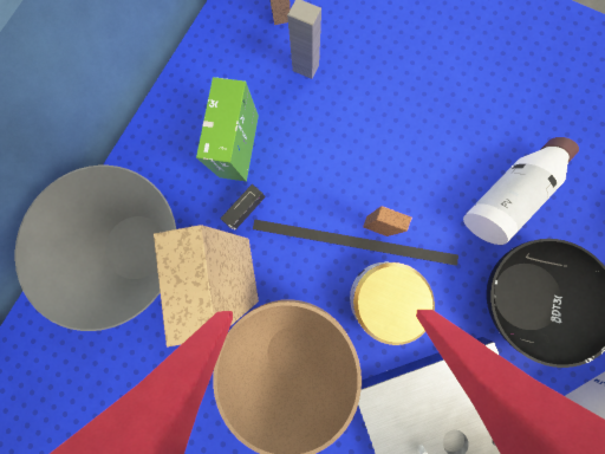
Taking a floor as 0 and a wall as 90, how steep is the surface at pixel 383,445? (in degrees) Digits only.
0

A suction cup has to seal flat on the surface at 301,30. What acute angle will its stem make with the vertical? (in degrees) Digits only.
90

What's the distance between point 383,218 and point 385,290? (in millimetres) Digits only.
79

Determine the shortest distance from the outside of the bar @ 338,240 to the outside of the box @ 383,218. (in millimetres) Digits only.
7

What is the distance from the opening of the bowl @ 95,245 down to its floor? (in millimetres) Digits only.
61

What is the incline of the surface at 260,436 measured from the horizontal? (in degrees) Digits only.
85

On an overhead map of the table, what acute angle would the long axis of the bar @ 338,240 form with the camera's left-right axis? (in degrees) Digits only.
10

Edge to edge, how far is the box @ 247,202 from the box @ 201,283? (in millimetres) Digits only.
13

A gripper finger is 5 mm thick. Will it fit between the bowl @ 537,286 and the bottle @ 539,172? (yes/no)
Yes

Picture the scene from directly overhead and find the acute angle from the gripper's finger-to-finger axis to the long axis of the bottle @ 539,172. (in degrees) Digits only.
44

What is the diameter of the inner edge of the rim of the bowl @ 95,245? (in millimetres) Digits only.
162

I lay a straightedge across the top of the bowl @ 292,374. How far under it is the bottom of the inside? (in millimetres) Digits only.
64

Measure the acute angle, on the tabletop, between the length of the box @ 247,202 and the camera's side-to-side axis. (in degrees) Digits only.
48

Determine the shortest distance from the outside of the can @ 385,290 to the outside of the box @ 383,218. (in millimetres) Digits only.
30

